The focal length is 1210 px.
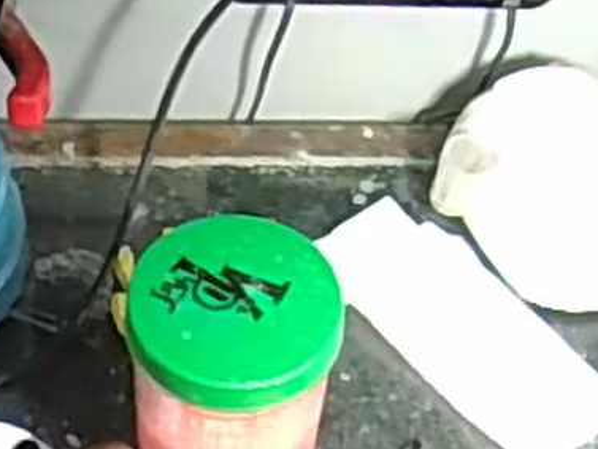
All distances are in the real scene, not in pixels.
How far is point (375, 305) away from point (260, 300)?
0.206 metres

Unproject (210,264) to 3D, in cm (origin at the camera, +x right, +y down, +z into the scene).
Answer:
(-4.0, 1.8, 54.5)

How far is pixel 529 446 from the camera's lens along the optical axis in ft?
2.217

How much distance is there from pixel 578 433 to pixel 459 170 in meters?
0.171

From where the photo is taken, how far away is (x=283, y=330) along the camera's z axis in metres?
0.526

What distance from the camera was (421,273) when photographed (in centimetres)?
75.0

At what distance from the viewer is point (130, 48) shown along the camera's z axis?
0.821m

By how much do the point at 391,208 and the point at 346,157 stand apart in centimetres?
5.9

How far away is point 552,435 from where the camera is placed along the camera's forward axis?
26.95 inches

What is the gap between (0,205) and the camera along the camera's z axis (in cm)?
67.3

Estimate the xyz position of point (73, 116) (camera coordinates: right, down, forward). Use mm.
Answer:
(-156, -75, 835)

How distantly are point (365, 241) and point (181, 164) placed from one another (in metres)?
0.139

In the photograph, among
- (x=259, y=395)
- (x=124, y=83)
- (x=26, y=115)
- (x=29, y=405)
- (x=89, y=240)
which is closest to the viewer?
(x=259, y=395)

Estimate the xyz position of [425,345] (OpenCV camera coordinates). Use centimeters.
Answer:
(7.5, 7.2, 71.8)

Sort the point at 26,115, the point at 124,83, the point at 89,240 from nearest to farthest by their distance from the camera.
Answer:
the point at 26,115 < the point at 89,240 < the point at 124,83

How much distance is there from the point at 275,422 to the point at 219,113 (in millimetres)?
324

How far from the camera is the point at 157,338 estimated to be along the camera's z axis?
1.707 ft

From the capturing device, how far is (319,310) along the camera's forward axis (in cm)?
53.3

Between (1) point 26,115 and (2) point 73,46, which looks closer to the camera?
(1) point 26,115

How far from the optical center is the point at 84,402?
672 millimetres

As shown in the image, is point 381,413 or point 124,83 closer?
point 381,413

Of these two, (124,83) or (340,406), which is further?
(124,83)

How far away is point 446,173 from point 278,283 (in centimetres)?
23.4
